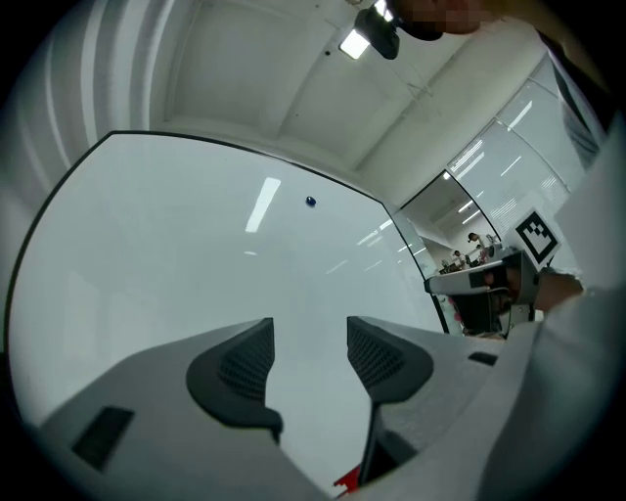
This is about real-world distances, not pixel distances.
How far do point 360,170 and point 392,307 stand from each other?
308.8cm

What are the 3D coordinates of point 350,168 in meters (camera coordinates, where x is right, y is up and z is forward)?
(0.758, 1.565, 2.645)

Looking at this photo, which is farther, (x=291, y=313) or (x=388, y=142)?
(x=388, y=142)

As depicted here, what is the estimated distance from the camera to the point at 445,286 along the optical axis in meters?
0.15

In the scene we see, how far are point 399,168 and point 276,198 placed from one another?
2664 mm

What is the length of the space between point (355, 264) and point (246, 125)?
2.20 m

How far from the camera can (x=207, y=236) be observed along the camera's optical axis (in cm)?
21.2

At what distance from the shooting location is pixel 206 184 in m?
0.26

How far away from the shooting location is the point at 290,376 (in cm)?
16.9

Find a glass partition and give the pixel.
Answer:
(498, 187)

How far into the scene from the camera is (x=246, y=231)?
0.26 metres

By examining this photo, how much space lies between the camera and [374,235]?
513mm

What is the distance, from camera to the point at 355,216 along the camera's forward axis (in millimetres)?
509

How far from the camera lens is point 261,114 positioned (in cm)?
137.2

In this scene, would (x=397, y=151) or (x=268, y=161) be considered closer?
(x=268, y=161)

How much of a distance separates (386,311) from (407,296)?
0.501 feet

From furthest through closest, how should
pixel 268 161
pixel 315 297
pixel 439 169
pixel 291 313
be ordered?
pixel 439 169
pixel 268 161
pixel 315 297
pixel 291 313

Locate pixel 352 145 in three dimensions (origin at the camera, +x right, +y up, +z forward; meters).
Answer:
(0.715, 1.818, 2.247)
